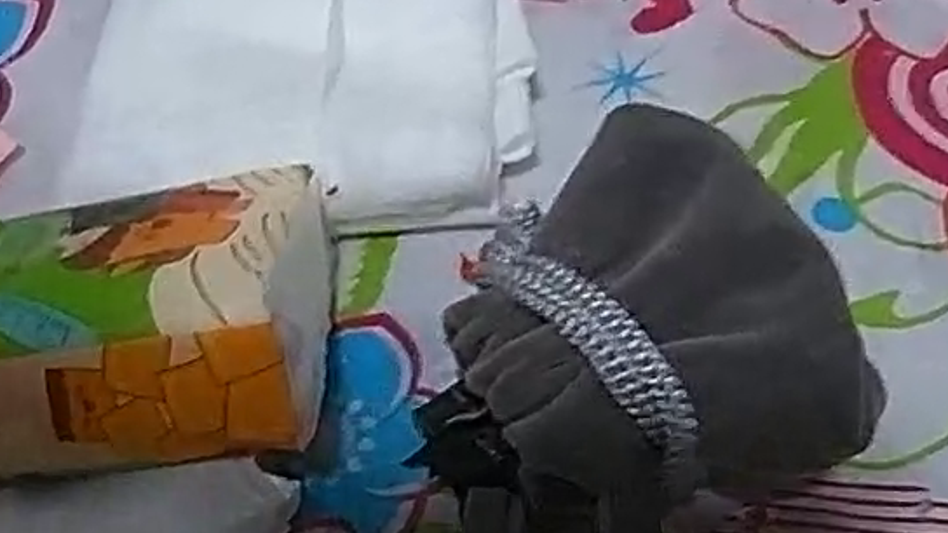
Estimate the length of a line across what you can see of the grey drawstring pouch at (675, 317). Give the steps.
True size ~ 4.8 cm
Opposite edges: (499, 424), (812, 235)
Apparent size = sqrt((812 - 499)**2 + (424 - 235)**2) = 366 px
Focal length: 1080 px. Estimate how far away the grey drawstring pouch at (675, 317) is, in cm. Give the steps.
Depth = focal length * true size / apparent size = 1080 * 4.8 / 366 = 14.2 cm
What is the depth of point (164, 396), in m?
0.135
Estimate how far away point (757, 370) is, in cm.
13.1
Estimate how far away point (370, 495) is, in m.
0.160
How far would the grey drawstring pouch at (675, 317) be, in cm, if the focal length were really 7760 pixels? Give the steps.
Depth = focal length * true size / apparent size = 7760 * 4.8 / 366 = 101.8 cm
